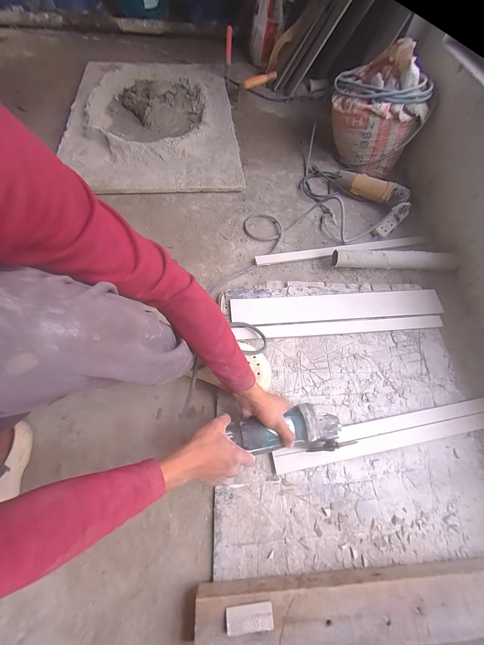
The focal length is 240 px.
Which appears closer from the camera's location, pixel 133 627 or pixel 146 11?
pixel 133 627

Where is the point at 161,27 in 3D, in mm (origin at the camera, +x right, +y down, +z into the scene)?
(-370, -1354, 1086)

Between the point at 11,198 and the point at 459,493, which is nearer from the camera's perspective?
the point at 11,198

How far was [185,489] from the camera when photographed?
47.9 cm

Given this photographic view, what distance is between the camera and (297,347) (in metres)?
0.61

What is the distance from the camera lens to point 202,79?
0.99 meters

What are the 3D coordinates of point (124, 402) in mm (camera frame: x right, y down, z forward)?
(-265, 182, 534)

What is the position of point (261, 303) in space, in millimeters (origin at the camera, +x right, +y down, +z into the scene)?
(51, -50, 629)

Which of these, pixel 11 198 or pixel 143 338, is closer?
pixel 11 198

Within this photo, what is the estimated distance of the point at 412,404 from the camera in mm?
557

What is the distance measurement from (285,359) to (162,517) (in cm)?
41.1

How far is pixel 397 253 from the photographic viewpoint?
2.245ft

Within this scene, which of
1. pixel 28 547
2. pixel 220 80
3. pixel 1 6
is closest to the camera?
pixel 28 547

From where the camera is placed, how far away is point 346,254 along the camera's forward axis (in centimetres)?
66.5

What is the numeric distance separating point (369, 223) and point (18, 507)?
101.2cm

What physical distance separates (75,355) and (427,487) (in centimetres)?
67.7

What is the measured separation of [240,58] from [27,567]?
60.11 inches

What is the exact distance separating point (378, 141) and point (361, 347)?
700 millimetres

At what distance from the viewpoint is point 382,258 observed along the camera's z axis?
668 mm

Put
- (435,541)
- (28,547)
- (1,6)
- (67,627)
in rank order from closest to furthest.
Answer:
(28,547)
(67,627)
(435,541)
(1,6)

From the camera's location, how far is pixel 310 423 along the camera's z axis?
44.7cm

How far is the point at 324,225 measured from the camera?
2.598ft

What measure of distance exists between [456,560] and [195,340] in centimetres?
62.7
